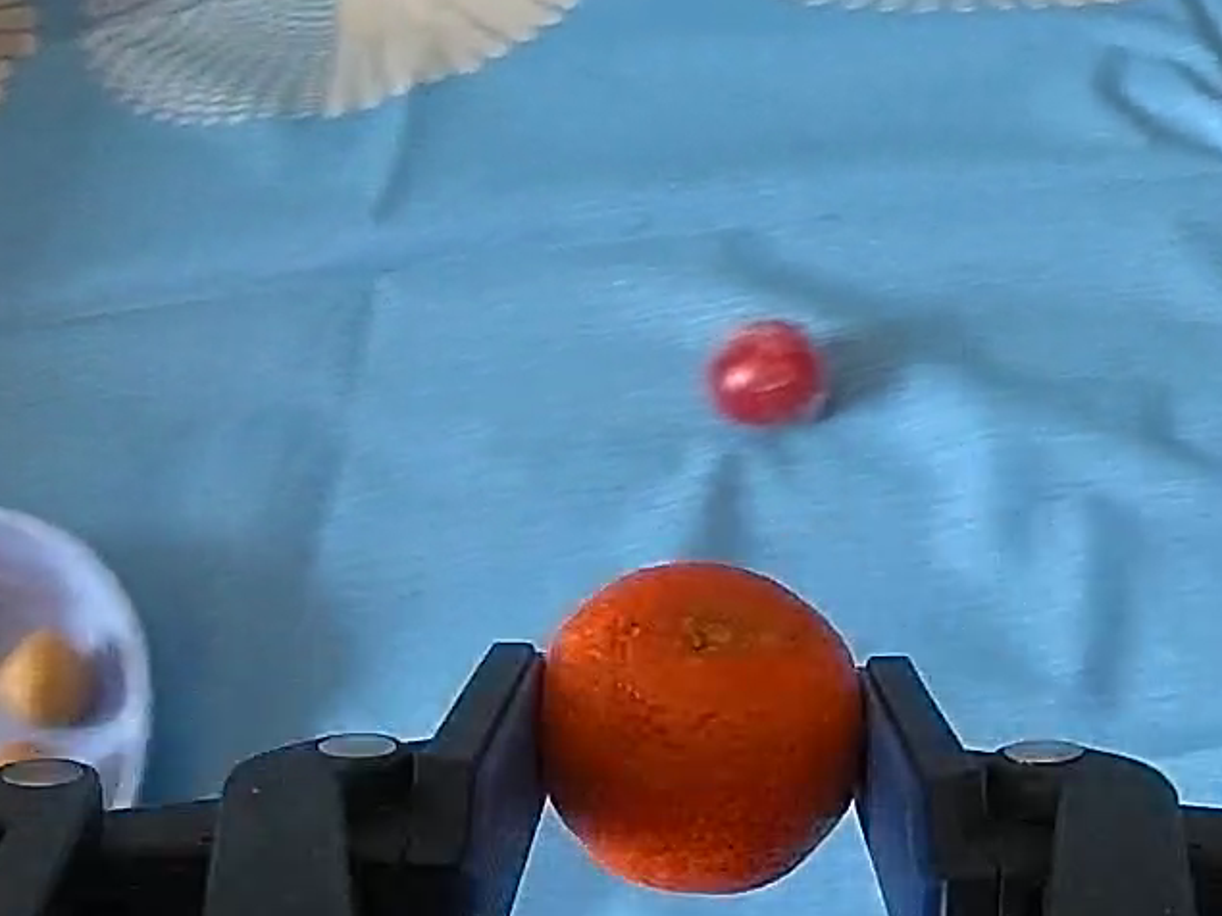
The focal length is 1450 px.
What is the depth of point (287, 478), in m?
0.434
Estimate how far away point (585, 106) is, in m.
0.553
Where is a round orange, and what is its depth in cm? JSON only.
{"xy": [699, 722], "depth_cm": 12.7}
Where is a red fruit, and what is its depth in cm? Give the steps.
Position in the image: (764, 374)
Edges: (707, 383), (824, 363)
Span in pixels = √((824 − 707)² + (383 − 363)²) = 119 px
Physical span ≈ 3.4 cm
Depth = focal length × physical span / span in pixels = 1450 × 3.4 / 119 = 41.4 cm
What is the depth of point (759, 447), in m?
0.411
